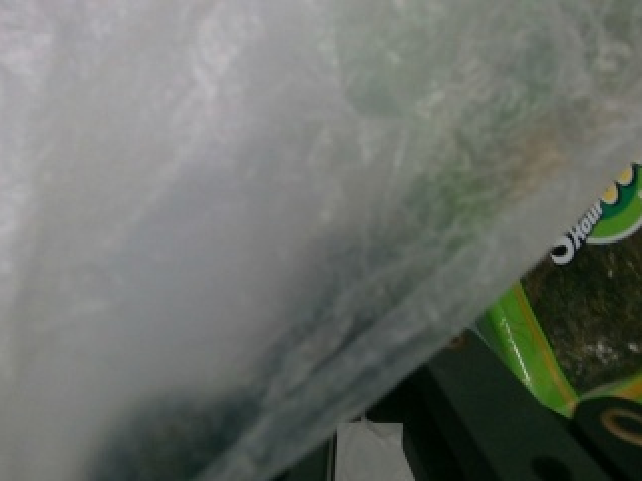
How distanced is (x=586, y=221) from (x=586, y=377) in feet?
0.177

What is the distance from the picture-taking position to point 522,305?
0.130 meters

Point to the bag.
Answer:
(235, 219)

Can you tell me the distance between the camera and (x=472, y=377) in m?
0.063

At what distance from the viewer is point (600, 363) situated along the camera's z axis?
0.414 ft

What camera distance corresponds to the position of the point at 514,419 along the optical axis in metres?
0.054

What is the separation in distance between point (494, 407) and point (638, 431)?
0.058ft

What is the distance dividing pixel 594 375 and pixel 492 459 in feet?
0.318

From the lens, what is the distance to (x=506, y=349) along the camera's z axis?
0.124 m

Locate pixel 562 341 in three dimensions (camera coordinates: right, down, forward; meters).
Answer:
(0.070, 0.029, 0.128)

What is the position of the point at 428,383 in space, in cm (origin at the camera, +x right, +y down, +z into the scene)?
(1.6, 2.1, 6.4)

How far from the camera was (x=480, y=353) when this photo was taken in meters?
0.069

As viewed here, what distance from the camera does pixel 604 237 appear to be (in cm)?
14.8

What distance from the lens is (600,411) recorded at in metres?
0.058
